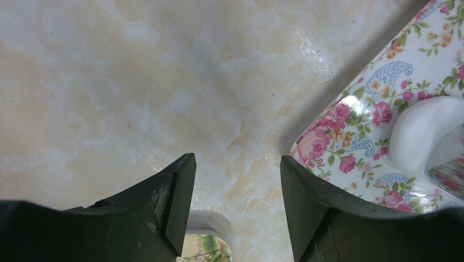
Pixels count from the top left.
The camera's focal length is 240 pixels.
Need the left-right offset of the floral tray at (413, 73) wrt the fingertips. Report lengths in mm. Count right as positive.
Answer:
+144
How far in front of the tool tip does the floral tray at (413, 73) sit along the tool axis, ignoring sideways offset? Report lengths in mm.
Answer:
77
